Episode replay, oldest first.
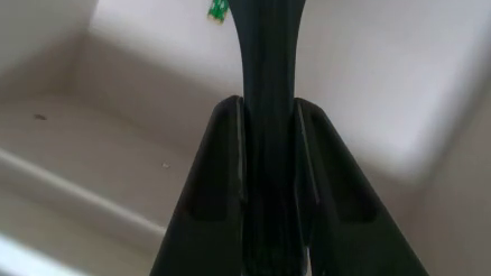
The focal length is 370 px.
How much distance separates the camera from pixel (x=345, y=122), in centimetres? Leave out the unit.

32.7

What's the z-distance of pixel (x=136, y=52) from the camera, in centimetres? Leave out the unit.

31.5

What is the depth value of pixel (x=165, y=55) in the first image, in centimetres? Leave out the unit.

31.5

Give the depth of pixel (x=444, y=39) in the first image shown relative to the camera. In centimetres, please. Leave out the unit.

31.0

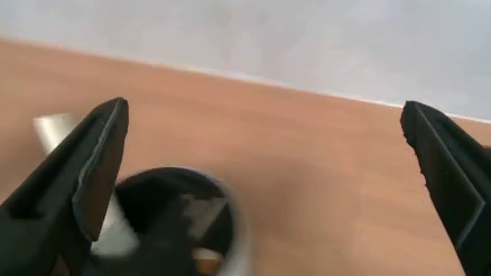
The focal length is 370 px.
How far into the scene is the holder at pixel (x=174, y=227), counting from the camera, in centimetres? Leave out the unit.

34.4

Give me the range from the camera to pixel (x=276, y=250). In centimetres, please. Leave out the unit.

54.2

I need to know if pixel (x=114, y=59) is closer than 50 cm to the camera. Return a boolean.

false

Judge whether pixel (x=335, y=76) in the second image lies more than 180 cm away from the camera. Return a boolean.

false

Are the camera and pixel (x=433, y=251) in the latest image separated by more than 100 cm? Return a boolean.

false

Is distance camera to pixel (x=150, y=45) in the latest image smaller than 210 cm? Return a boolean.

true

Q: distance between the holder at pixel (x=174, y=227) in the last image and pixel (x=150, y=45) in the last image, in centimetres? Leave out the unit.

61.1

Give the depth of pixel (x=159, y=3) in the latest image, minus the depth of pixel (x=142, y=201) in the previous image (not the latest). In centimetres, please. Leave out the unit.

54.8

